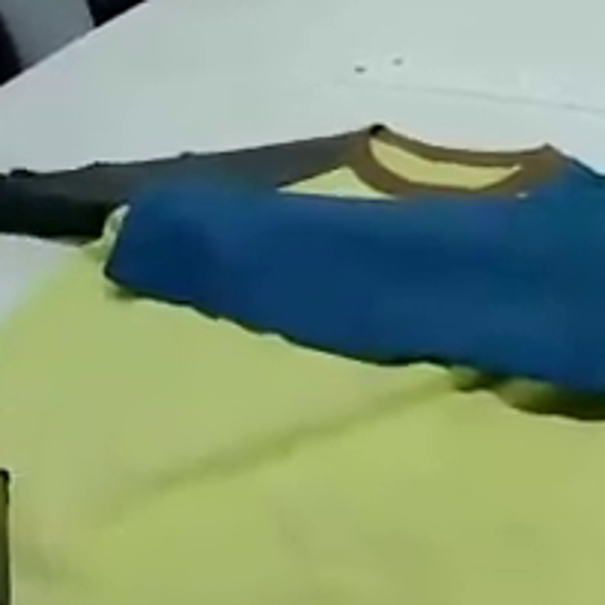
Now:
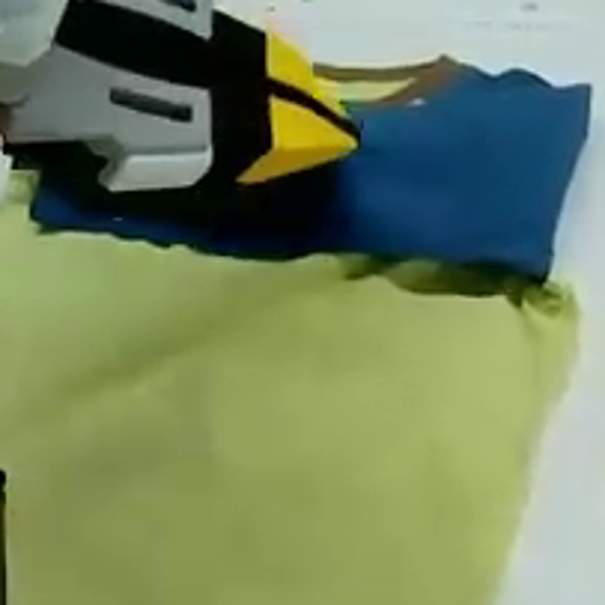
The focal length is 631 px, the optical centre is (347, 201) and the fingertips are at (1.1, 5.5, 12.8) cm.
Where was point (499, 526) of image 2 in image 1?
out of view
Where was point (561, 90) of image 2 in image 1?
out of view
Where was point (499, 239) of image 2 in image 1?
out of view
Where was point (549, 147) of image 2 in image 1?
out of view
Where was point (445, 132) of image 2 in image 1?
[553, 234]
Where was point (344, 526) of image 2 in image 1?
out of view
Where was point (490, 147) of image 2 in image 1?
[599, 256]
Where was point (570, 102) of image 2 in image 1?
out of view
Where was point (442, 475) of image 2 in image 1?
[546, 602]
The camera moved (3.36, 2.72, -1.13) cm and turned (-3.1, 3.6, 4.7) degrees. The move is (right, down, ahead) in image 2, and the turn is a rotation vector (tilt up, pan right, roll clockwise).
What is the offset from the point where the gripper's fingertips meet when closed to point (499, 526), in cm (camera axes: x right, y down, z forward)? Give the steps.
In image 1: out of view, so can't triangulate
Estimated depth: about 17.7 cm
Right of the camera: about 4.8 cm
Down from the camera: about 10.3 cm
From the fingertips = (right, down, depth) - fingertips = (4.8, 10.3, 17.7) - (1.1, 5.5, 12.8) = (3.7, 4.8, 4.9) cm
Would closing now pinch that exact spot? no
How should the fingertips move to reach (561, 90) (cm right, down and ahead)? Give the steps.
In image 1: out of view, so can't triangulate
Estimated depth: about 32.5 cm
Right of the camera: about 11.6 cm
Down from the camera: about -6.0 cm
From the fingertips = (right, down, depth) - fingertips = (11.6, -6.0, 32.5) - (1.1, 5.5, 12.8) = (10.5, -11.5, 19.7) cm
Would closing now pinch that exact spot? no
